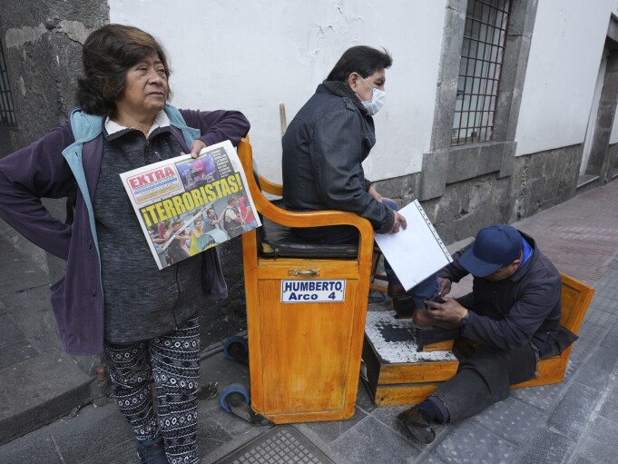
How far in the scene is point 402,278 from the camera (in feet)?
7.28

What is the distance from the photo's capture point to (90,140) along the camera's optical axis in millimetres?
1361

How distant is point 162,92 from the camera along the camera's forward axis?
1.44 m

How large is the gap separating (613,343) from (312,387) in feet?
8.24

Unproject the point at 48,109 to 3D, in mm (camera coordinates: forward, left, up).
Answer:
(2069, 1310, 616)

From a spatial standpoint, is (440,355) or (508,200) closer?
(440,355)

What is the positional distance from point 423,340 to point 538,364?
2.58ft

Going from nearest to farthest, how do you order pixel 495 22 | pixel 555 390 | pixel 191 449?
pixel 191 449 < pixel 555 390 < pixel 495 22

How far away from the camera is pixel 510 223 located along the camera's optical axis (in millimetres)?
6543

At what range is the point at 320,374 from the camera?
7.06 ft

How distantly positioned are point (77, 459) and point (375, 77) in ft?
7.87

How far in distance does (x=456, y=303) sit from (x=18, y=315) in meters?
2.88

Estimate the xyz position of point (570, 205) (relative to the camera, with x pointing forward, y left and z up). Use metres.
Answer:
(8.27, -5.16, 0.52)

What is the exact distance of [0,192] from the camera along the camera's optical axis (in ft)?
4.25

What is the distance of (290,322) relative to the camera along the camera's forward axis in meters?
2.02

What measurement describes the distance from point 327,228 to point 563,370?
5.96ft

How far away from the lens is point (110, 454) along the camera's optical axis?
6.59 ft

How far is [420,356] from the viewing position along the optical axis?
2339 mm

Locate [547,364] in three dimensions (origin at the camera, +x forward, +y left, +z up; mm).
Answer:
(2561, -1461, -811)

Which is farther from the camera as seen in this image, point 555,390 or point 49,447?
point 555,390

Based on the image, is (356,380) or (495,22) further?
(495,22)

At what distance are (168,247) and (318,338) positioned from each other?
3.13ft

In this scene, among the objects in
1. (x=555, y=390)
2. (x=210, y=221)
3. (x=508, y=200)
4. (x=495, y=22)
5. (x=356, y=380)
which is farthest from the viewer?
(x=508, y=200)
